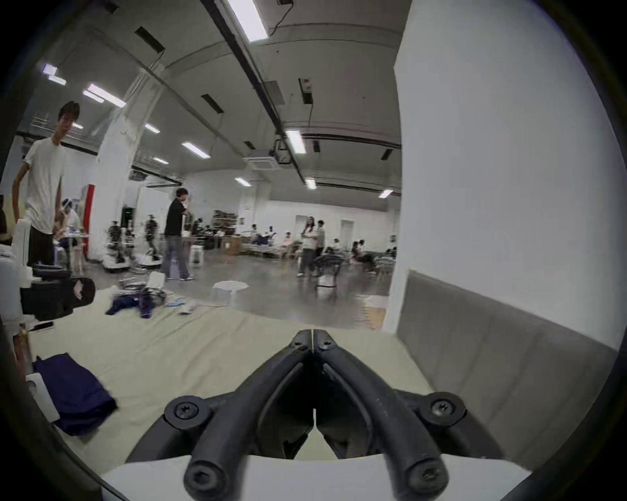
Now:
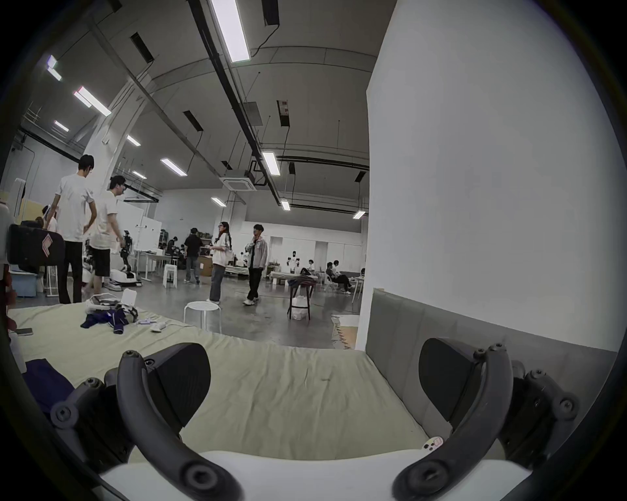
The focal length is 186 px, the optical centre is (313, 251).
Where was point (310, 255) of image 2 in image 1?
[336, 234]
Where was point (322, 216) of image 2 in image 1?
[348, 194]
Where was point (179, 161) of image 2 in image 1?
[201, 144]
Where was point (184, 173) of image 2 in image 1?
[207, 155]
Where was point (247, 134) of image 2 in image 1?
[270, 113]
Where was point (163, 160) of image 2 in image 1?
[184, 144]
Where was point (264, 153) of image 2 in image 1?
[288, 131]
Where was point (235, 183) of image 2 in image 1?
[259, 162]
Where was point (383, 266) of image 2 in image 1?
[417, 248]
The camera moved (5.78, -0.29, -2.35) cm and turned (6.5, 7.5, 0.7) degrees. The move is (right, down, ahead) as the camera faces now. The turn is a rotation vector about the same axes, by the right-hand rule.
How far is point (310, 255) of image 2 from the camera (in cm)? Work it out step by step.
Same point in image 1: (336, 234)
Lens distortion: small
Corrected for the turn = (336, 234) rotated by (-6.5, -7.5, -0.7) degrees = (311, 255)
Shift in x = 311 - 310 = 1 px, too small to triangulate
Depth: about 891.3 cm
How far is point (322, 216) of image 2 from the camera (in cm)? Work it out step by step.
Same point in image 1: (348, 194)
Lens distortion: small
Corrected for the turn = (348, 194) rotated by (-6.5, -7.5, -0.7) degrees = (322, 217)
Shift in y = 217 - 216 = 1 px, too small to triangulate
Depth: about 916.4 cm
